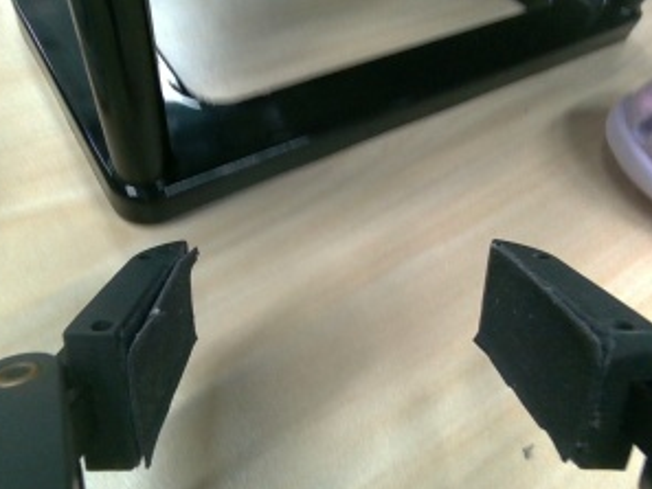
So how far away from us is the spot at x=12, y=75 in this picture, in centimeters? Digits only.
16.6
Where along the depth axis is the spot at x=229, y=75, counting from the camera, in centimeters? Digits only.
18.6
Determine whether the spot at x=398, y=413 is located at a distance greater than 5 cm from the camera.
yes
